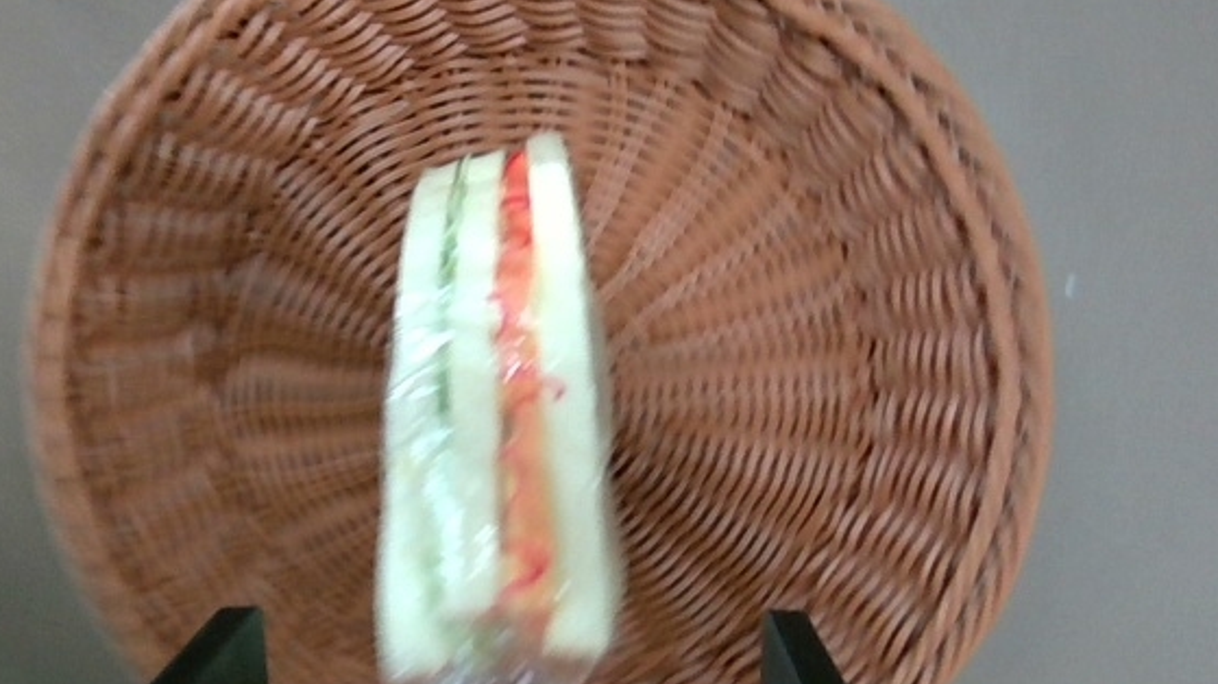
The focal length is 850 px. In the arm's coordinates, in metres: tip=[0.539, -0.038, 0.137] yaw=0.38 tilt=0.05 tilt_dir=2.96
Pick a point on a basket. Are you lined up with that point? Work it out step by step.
Basket: pixel (861, 258)
Where the gripper would land: (526, 599)
Gap right in the picture ≈ 0.097 m
Gap up in the picture ≈ 0.067 m
Picture right, in the arm's axes = (cos(yaw), sin(yaw)) = (cos(0.38), sin(0.38)) = (0.929, 0.371)
Picture up, in the arm's axes = (-sin(yaw), cos(yaw)) = (-0.371, 0.929)
Move = gap right · picture right + gap up · picture up = 0.097 · (0.929, 0.371) + 0.067 · (-0.371, 0.929) = (0.065, 0.098) m
Goal = tip + move = (0.539, -0.038) + (0.065, 0.098) = (0.604, 0.060) m
Distance to move = √(0.065² + 0.098²) = 0.118 m
Lined up (within 0.02 m)? 0.118 ≥ 0.02, so no
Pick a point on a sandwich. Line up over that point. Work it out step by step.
Sandwich: pixel (495, 504)
Where the gripper would land: (526, 599)
Gap right in the picture ≈ -0.008 m
Gap up in the picture ≈ 0.016 m
Picture right, in the arm's axes = (cos(yaw), sin(yaw)) = (cos(0.38), sin(0.38)) = (0.929, 0.371)
Picture up, in the arm's axes = (-sin(yaw), cos(yaw)) = (-0.371, 0.929)
Move = gap right · picture right + gap up · picture up = -0.008 · (0.929, 0.371) + 0.016 · (-0.371, 0.929) = (-0.013, 0.012) m
Goal = tip + move = (0.539, -0.038) + (-0.013, 0.012) = (0.526, -0.026) m
Distance to move = √((-0.013)² + 0.012²) = 0.018 m
Lined up before the move (within 0.02 m)? 0.018 < 0.02, so yes
